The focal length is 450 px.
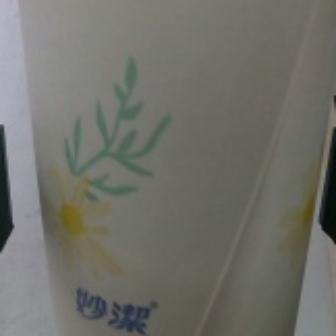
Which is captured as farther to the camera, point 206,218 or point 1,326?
point 1,326

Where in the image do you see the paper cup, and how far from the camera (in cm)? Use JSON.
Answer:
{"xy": [185, 150], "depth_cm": 6.8}

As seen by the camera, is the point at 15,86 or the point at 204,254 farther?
the point at 15,86

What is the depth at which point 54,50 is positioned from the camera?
0.068m

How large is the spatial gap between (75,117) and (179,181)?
0.062ft

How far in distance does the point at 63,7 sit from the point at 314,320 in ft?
0.514

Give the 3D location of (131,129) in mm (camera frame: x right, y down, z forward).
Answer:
(-6, -6, 67)

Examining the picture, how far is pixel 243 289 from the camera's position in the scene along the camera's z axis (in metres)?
0.078

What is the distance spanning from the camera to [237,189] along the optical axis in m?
0.071

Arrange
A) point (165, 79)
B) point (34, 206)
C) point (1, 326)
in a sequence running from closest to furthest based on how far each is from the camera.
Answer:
point (165, 79) < point (1, 326) < point (34, 206)

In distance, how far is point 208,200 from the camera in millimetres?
71

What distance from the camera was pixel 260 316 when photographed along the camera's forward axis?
0.267 ft

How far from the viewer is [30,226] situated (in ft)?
0.620

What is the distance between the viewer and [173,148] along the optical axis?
0.223 ft

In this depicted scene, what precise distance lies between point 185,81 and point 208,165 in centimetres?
1.3

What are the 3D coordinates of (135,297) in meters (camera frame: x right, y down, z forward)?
(-0.006, 0.022, 0.078)

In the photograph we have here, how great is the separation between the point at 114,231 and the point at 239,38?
3.6cm

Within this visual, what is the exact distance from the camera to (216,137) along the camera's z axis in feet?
0.222
